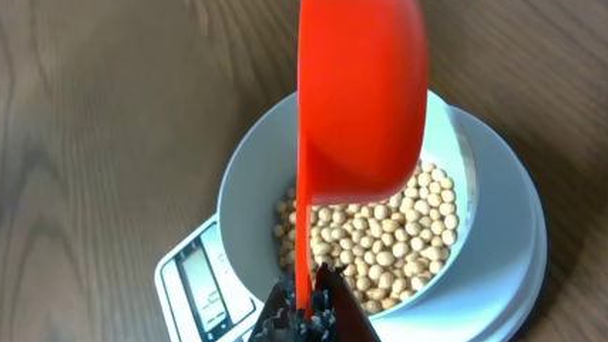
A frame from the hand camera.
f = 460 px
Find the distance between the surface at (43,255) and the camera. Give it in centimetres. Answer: 38.4
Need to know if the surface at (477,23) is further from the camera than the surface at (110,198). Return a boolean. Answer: false
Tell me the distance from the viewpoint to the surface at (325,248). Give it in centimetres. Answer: 22.5
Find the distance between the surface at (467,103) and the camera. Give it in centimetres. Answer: 29.0
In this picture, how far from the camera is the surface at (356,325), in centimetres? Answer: 7.3
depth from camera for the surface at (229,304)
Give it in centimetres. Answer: 27.0
